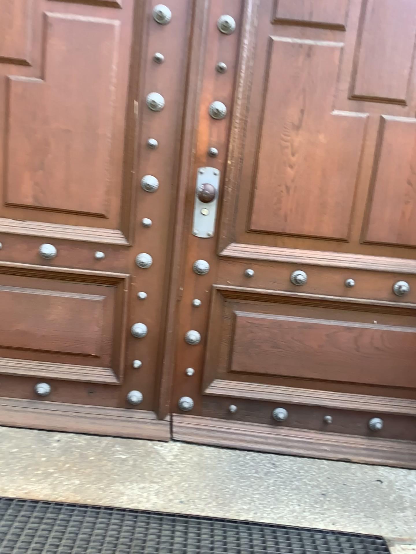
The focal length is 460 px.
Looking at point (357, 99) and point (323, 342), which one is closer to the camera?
point (357, 99)

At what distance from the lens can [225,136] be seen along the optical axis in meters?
1.79

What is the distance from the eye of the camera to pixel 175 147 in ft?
5.92

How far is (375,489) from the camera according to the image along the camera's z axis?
1.73 metres

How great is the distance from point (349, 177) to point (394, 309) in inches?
22.3

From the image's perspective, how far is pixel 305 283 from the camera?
188 cm

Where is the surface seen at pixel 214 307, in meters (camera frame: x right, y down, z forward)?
(0.03, 0.15, 1.92)

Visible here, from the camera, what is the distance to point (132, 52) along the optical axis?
1753 mm

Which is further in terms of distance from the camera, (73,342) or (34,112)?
(73,342)

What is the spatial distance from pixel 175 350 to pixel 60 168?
867mm

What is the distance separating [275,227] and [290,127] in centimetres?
39

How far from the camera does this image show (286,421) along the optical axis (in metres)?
1.97

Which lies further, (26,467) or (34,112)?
(34,112)

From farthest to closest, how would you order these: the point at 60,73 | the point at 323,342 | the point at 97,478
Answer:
the point at 323,342, the point at 60,73, the point at 97,478

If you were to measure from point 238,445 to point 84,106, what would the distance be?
1.50 metres

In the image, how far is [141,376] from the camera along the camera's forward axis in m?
1.96

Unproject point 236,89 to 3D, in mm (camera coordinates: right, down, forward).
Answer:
(110, -696, 1762)

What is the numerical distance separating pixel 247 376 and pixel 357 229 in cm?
76

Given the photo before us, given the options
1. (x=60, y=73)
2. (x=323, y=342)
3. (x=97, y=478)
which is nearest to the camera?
(x=97, y=478)

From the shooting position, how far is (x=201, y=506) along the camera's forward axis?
1529 millimetres

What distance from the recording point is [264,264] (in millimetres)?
1880

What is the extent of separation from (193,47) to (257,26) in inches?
10.0

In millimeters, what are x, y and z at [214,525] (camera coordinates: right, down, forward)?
(23, 802, 1452)
